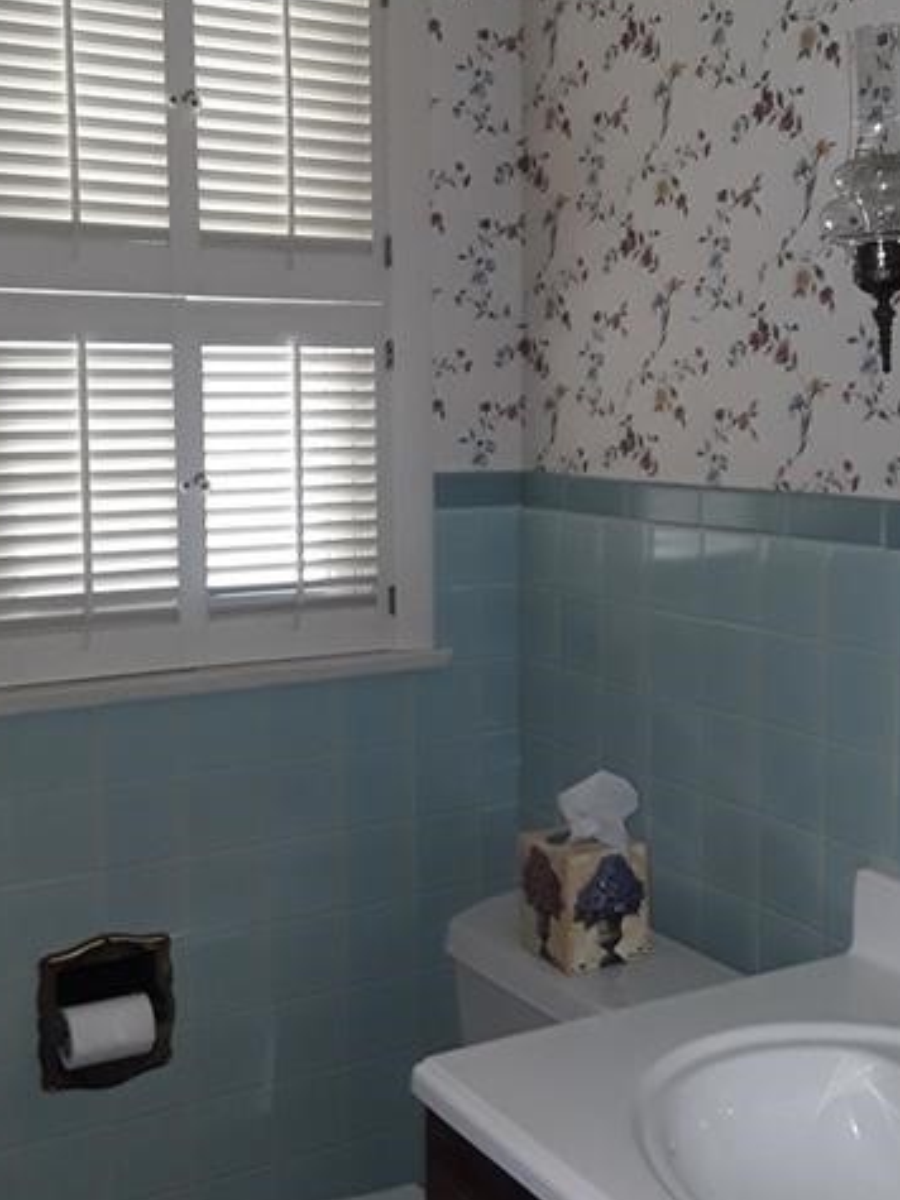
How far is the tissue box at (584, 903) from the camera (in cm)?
191.0
